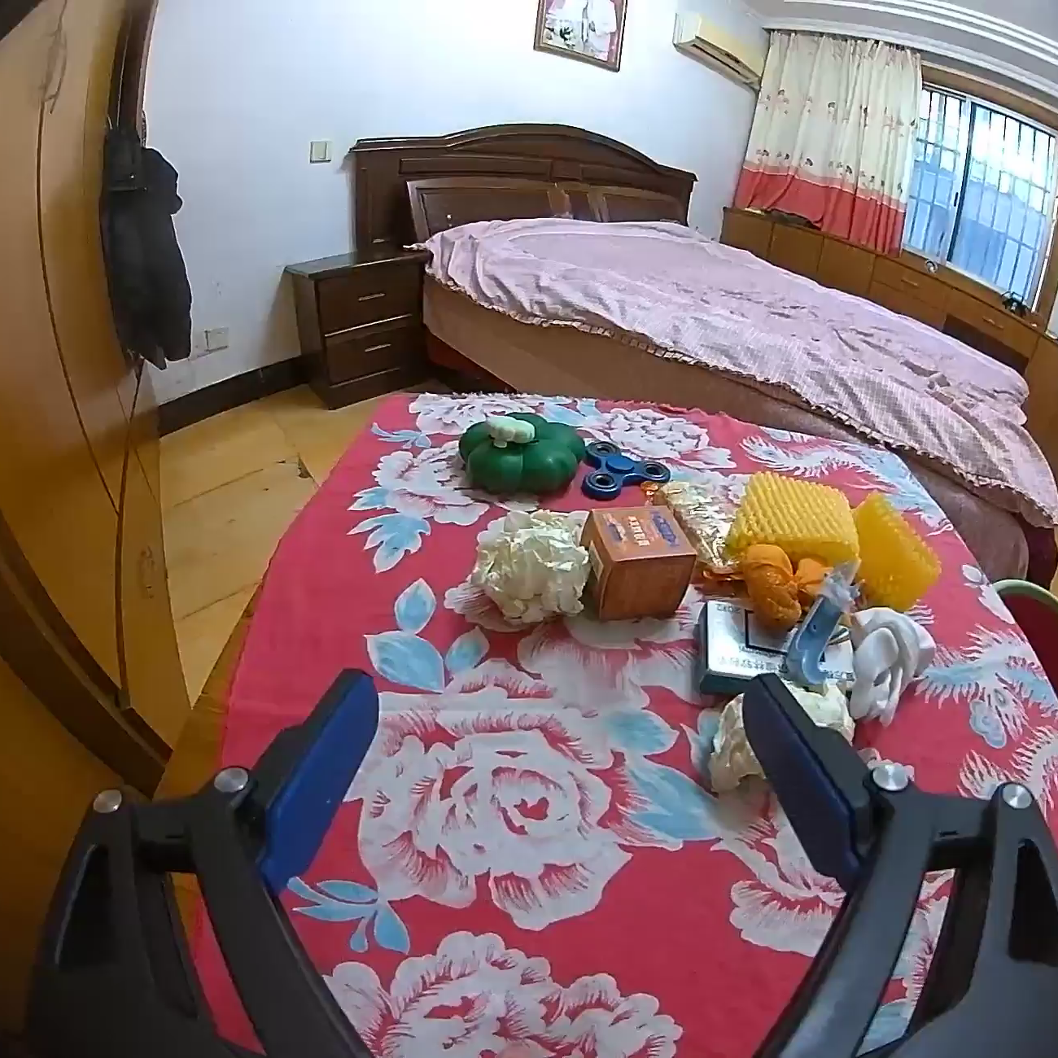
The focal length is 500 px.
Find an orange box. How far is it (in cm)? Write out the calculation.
Position in the image: (639, 548)
Edges: (636, 507), (643, 616)
Apparent size = √((643 − 636)² + (616 − 507)²) = 109 px
Actual size ≈ 6.0 cm
Depth = focal length × actual size / apparent size = 500 × 6.0 / 109 = 27.5 cm
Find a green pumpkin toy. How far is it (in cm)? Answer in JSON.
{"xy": [512, 453], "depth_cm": 35.0}
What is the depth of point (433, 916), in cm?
14.8
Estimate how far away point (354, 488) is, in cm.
35.3
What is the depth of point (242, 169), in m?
1.12
